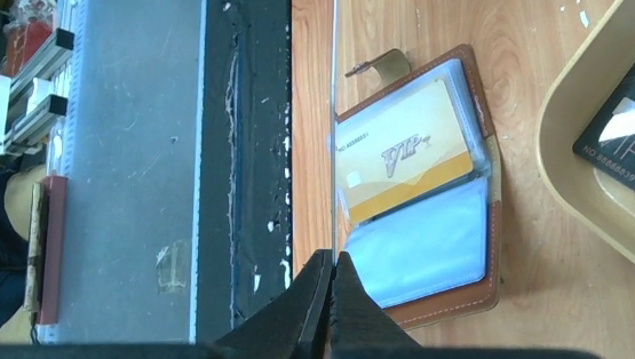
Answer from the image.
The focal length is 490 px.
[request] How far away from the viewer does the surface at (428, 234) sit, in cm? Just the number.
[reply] 24.0
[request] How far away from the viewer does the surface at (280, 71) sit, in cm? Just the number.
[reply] 40.0
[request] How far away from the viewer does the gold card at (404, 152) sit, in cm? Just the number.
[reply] 27.4
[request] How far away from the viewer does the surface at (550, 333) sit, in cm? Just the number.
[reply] 21.5
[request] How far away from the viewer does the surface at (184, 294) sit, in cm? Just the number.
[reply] 44.1
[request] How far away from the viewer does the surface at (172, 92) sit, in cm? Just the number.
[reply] 52.5
